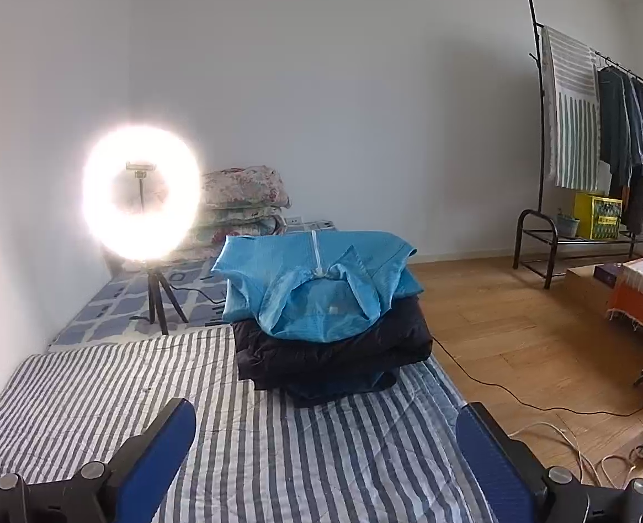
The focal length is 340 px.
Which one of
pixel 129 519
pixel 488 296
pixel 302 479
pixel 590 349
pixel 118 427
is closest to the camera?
pixel 129 519

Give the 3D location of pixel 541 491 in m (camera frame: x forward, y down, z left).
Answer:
(0.054, 0.051, -0.051)

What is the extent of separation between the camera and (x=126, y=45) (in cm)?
141.3

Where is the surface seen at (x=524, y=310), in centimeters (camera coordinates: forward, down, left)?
(137.8, 19.8, -92.7)

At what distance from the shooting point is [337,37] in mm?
1541

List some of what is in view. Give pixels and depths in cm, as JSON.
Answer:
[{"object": "striped quilt", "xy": [298, 501], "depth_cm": 32.2}, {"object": "blue jacket", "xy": [320, 285], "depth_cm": 53.4}]

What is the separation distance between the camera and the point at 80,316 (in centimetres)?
93.3

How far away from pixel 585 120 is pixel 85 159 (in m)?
2.551

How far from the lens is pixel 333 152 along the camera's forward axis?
68.66 inches

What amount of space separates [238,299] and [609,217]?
2.302 meters

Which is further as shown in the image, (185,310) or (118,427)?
(185,310)

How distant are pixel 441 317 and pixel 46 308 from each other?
4.893 feet

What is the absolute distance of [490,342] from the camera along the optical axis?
116.8 centimetres

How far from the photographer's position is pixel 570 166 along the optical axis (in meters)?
1.554

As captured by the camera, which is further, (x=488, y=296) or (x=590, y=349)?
(x=488, y=296)

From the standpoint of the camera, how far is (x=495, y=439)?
0.077 metres

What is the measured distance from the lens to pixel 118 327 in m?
0.820

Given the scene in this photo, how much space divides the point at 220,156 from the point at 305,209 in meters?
0.526
